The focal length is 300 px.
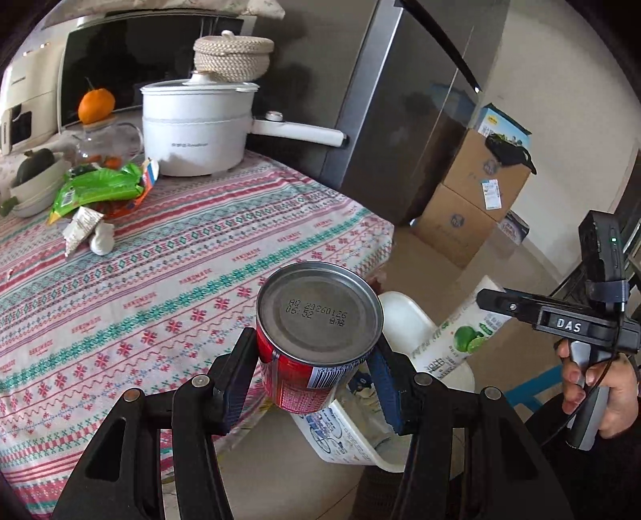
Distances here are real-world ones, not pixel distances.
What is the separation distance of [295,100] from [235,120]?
0.31 meters

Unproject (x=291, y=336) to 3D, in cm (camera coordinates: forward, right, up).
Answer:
(8.5, -0.8, -2.3)

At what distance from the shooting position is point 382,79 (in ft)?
1.32

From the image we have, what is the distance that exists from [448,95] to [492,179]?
422 millimetres

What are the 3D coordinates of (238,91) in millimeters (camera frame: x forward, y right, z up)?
(319, -125, 298)

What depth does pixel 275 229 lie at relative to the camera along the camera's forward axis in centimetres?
35.5

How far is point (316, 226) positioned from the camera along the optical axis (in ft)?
1.26

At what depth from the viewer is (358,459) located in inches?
10.01

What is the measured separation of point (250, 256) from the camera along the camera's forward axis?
30.4 centimetres

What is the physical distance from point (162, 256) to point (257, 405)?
8.13 inches

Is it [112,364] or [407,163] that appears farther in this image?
[407,163]

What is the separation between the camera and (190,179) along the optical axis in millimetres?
403

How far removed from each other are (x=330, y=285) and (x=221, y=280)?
202 mm

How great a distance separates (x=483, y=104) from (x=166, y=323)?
4.679 ft

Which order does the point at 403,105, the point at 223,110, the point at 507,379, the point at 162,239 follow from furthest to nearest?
the point at 507,379 → the point at 403,105 → the point at 223,110 → the point at 162,239

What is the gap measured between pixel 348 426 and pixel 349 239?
10.22 inches

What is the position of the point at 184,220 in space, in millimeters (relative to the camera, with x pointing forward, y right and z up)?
(322, -188, 73)

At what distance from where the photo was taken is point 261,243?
32.7cm

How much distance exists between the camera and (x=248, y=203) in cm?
38.6

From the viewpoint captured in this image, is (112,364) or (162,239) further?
(162,239)

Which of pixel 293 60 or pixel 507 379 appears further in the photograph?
pixel 507 379

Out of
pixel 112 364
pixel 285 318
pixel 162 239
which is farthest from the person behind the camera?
pixel 162 239

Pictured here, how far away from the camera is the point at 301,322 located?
88 mm
